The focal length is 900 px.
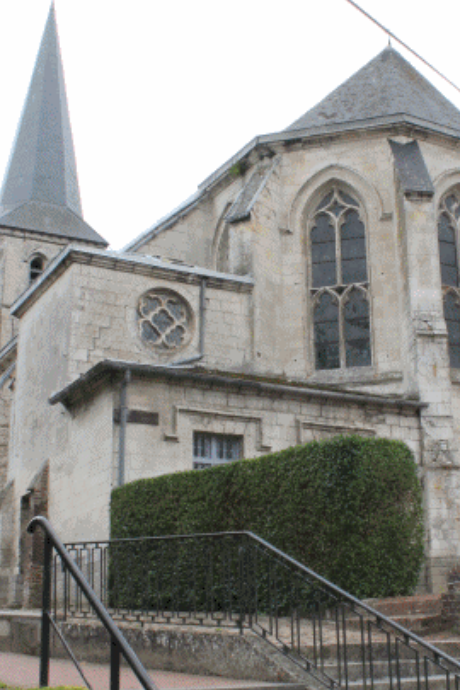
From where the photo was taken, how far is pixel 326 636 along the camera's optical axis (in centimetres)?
827

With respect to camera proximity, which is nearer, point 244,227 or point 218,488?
point 218,488

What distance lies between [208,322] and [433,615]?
11.3 metres

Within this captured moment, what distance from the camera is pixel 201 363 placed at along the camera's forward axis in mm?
19339

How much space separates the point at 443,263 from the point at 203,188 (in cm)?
735

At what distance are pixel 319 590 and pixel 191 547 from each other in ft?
11.8

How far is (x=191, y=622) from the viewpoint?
841 cm

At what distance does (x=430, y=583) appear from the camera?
1660 cm

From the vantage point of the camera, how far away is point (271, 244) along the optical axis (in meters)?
21.2

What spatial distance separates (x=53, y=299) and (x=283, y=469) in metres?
9.62

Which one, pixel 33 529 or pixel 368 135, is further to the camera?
pixel 368 135

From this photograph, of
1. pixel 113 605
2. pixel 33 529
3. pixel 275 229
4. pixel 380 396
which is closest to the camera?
pixel 33 529

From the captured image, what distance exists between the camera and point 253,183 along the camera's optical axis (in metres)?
21.8

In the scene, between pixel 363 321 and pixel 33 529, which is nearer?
pixel 33 529

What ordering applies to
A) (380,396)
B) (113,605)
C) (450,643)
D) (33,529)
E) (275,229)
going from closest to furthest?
(33,529) < (450,643) < (113,605) < (380,396) < (275,229)

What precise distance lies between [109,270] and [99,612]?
1420cm

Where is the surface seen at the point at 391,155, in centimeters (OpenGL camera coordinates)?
(380, 447, -2115)

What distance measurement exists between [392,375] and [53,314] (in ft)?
24.6

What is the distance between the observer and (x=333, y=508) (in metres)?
10.9

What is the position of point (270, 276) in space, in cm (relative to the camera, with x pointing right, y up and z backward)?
(93, 158, -2092)

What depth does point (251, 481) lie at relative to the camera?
38.6 feet

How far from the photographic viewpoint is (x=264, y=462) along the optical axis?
11.7m

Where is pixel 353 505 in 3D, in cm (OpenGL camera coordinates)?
(150, -195, -1084)
